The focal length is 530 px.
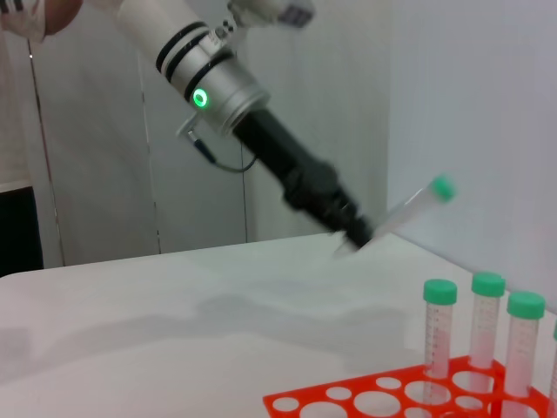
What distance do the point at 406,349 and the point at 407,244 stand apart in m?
0.361

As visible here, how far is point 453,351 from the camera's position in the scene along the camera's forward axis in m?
0.538

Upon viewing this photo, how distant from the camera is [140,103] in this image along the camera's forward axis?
6.993 feet

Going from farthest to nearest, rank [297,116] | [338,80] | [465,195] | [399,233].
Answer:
[297,116], [338,80], [399,233], [465,195]

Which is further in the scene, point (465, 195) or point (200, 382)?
point (465, 195)

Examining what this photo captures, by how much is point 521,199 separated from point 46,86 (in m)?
1.781

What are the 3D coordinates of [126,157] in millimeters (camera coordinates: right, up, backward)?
(-638, 215, -2139)

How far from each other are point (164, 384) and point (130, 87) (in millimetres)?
1819

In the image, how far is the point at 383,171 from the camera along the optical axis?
1165 mm

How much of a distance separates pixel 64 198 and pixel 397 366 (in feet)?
5.898

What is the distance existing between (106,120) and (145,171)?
0.840ft

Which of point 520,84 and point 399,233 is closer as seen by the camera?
point 520,84

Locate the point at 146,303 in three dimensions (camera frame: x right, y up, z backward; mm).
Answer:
(-168, -114, -647)

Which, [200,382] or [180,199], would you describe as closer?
[200,382]

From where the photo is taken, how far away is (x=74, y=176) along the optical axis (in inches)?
80.00

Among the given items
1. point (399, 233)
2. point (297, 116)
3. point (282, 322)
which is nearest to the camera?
point (282, 322)

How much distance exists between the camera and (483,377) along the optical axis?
384mm

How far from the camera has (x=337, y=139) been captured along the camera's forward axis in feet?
4.493

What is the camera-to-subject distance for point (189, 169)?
88.04 inches

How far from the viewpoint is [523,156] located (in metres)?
0.644

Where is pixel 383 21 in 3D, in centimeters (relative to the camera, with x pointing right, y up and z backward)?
(20.8, 39.8, -111.6)

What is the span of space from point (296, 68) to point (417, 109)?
79.2 centimetres

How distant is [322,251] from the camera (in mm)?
845
